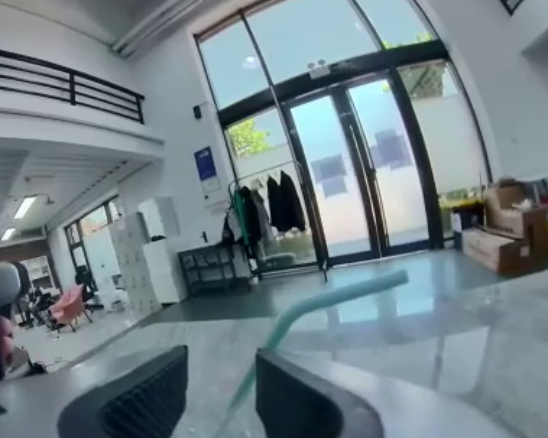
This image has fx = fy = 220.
closer to camera: the point at column 172, row 205 or the point at column 106, row 201?
the point at column 172, row 205
the depth at the point at column 149, row 159, in feet? Write numbers in words.
ten feet
Can you tell how far the point at column 57, row 320 is from the camera, in feet? Write numbers in words.
eight feet
From where this photo was taken, how far away is the point at column 164, row 239, in feet? Write numbers in words.
ten feet
Is it more than 4.1 feet from the camera to the point at column 233, row 80? True or false?
true
